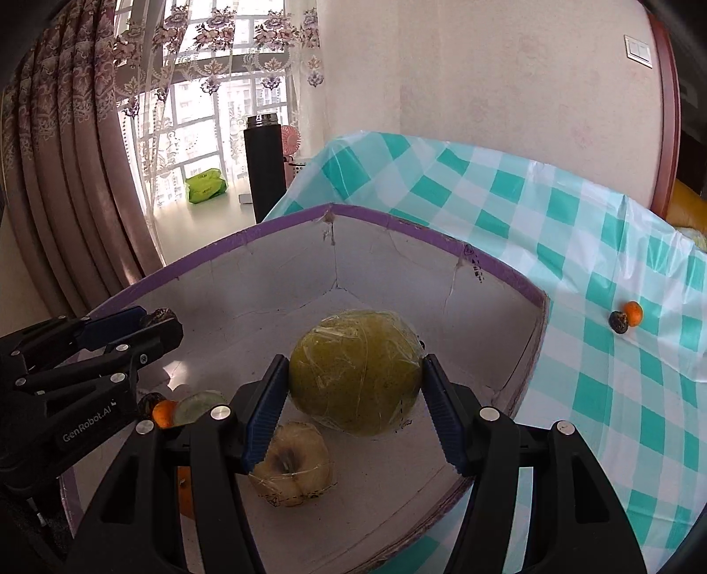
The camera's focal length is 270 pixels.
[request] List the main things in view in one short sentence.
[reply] In view are black grippers, a wrapped round fruit, a purple-rimmed box, smaller fruit-like items, a checkered covering, a black bottle, curtains, a window and a wall switch.
[request] Which is closer to where the photo was taken from, the point at pixel column 292, row 468 or the wrapped yellow-green pomelo at pixel column 356, row 375? Tell me briefly.
[reply] The wrapped yellow-green pomelo, by the look of it.
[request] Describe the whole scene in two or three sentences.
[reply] A black robotic gripper is holding a large, round, yellow-green fruit in clear wrapping over a pale box with a purple rim, which has other fruit-like items inside. The box rests on a teal and white checkered covering, where a small orange item and a small dark one lie side by side. Behind it are a pale wall and a bright window with floral sheer curtains and a heavier brownish drape.
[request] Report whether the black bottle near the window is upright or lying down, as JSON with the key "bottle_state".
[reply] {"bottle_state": "upright"}
[request] Determine whether pixel column 395, row 168 is positioned at a distance of less than 0.61 m from the camera.
[reply] Yep.
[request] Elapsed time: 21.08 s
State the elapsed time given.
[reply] 21.08 seconds
